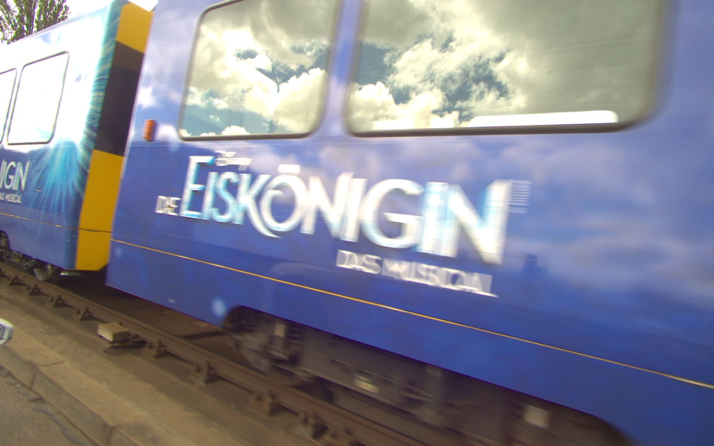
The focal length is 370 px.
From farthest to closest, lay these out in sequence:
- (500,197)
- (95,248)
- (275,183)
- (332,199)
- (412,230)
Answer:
(95,248)
(275,183)
(332,199)
(412,230)
(500,197)

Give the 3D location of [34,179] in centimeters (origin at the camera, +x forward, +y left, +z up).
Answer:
(446, 394, 62)

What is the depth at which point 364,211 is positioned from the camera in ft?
6.95

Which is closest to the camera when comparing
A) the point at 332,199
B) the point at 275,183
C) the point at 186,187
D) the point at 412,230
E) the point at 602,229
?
the point at 602,229

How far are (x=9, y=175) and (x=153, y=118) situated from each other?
327 cm

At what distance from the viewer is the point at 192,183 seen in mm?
2883

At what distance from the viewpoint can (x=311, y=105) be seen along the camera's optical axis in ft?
7.84

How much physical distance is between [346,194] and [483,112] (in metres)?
0.86

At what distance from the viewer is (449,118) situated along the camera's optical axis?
1.87 m

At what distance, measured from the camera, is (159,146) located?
319 centimetres

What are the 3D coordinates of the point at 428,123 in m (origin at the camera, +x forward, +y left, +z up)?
(1.93, -0.37, 0.55)

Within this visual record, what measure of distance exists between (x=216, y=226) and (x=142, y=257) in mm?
956

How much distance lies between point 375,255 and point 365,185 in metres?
0.40

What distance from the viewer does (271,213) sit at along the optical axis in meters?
2.43

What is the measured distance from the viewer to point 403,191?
2013mm

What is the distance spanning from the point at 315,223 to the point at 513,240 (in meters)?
1.14

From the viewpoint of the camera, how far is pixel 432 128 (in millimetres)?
1921

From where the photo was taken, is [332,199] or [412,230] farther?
[332,199]

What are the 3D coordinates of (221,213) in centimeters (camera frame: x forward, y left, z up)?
(267, 100, 13)

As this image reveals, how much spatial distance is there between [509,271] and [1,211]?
6.34m

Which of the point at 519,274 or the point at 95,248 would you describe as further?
the point at 95,248

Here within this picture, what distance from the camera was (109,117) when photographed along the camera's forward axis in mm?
4342
